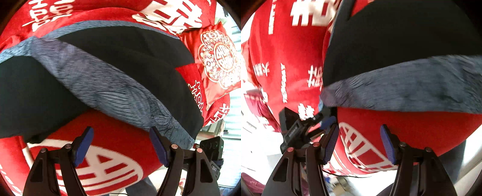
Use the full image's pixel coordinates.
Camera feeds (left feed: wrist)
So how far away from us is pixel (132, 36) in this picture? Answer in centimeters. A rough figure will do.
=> 17
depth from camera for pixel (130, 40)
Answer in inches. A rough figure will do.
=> 7
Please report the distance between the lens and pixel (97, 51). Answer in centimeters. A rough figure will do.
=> 14
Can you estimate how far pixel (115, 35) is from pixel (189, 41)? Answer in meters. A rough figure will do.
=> 0.40
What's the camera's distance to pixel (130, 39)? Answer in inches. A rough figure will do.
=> 7
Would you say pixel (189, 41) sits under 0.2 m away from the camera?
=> Nope.
